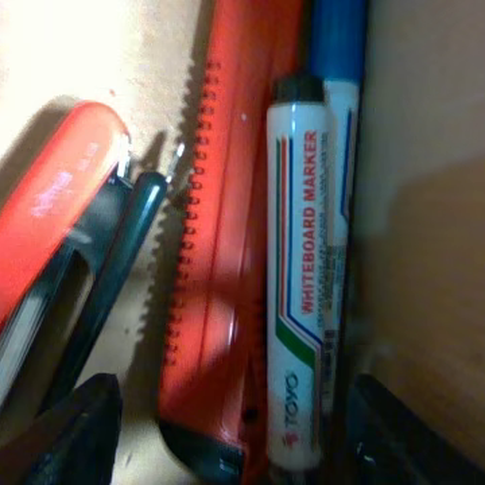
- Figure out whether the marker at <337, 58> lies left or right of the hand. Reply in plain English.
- Looks like right.
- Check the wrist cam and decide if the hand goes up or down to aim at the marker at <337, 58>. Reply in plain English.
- Should be up.
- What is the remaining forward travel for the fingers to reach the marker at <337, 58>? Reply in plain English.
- Estimated 6 centimeters.
